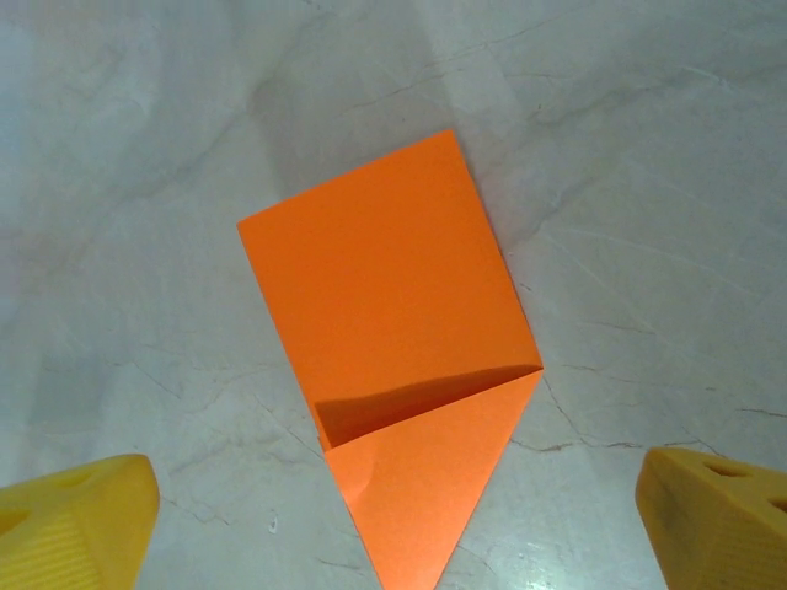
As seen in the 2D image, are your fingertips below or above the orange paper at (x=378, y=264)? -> below
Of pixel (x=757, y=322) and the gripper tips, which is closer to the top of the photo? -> pixel (x=757, y=322)
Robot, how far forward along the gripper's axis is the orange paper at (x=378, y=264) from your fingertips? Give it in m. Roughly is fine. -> 0.11
